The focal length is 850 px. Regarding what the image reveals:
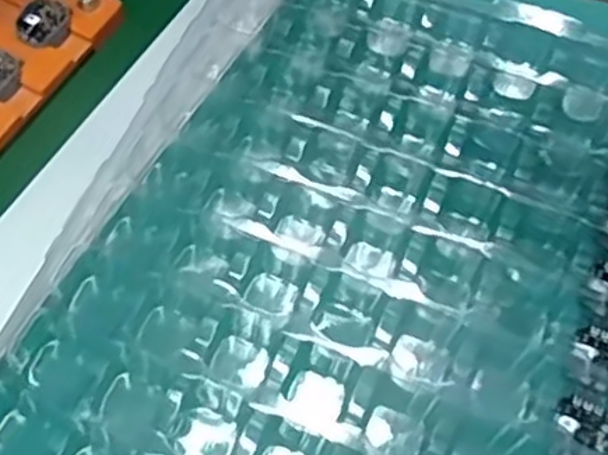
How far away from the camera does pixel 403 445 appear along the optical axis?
33.6cm

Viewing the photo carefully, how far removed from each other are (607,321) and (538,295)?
2.8cm

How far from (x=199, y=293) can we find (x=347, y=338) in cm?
6.4

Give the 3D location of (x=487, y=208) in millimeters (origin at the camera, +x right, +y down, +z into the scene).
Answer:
(76, -9, 366)

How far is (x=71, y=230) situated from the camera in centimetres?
34.6

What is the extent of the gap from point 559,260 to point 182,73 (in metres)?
0.183

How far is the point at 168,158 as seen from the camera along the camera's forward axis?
1.258ft

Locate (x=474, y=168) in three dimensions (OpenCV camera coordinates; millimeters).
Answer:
(77, -28, 395)

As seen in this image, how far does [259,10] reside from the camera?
1.374 feet

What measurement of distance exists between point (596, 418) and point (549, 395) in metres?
0.024

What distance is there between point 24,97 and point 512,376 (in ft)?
0.827

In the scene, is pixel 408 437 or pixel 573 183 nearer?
pixel 408 437

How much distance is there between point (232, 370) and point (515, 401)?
0.110 m

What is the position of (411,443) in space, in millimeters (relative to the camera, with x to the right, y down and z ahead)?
(40, 81, 336)

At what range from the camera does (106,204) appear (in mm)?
358

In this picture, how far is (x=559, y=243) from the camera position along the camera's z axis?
0.374m

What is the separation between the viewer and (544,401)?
1.091ft

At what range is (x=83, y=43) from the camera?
0.416 m

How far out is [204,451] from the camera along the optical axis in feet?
1.070
